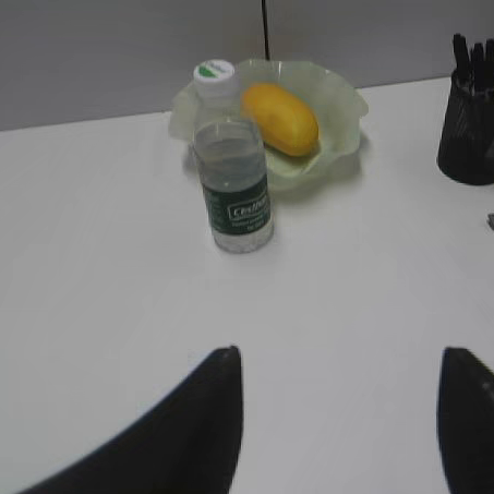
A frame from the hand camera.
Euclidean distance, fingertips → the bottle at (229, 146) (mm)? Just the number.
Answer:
343
